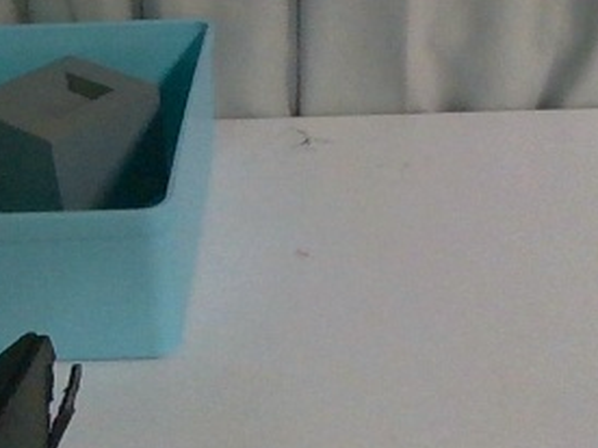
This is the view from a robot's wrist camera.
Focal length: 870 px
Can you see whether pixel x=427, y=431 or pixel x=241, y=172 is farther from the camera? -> pixel x=241, y=172
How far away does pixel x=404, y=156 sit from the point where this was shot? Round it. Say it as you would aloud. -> sixty-four centimetres
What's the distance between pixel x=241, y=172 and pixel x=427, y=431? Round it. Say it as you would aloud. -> twenty-six centimetres
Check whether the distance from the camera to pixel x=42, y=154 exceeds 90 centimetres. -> no
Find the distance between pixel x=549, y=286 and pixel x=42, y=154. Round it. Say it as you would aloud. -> thirty-one centimetres
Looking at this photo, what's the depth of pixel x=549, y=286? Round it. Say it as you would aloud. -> fifty-two centimetres
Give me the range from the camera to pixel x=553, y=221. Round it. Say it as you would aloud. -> fifty-seven centimetres
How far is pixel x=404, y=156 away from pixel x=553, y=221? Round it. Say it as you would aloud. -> twelve centimetres
